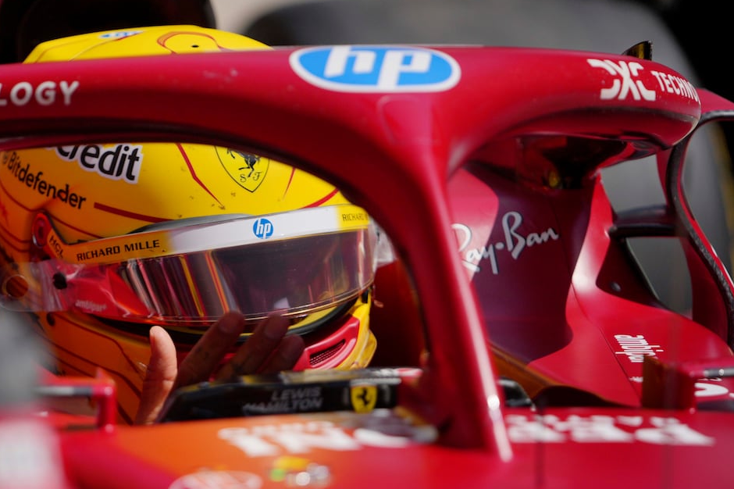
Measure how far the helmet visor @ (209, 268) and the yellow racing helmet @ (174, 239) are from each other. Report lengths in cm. Just about 2.9 centimetres.
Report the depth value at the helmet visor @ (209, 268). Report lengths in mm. I'd estimate 1256 millimetres.
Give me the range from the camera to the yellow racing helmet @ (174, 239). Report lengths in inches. I'd say 49.4 inches.
